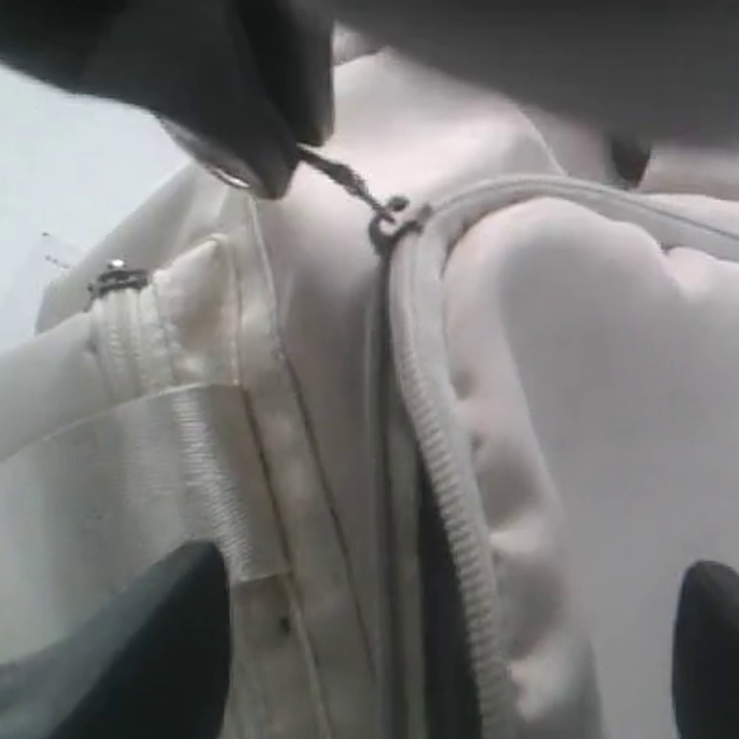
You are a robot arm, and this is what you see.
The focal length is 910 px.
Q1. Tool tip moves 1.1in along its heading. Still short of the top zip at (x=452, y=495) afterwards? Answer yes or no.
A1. no

